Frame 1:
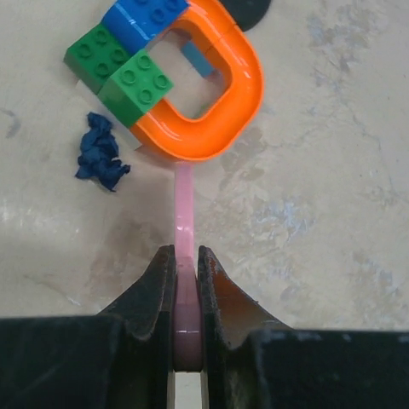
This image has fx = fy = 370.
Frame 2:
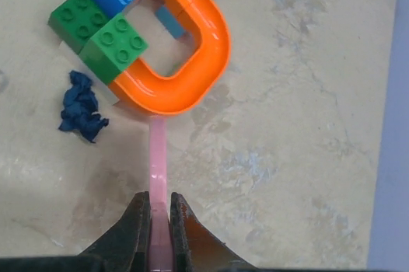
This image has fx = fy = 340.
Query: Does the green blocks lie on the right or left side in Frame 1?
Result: left
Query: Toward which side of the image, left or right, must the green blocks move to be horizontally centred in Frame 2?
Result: right
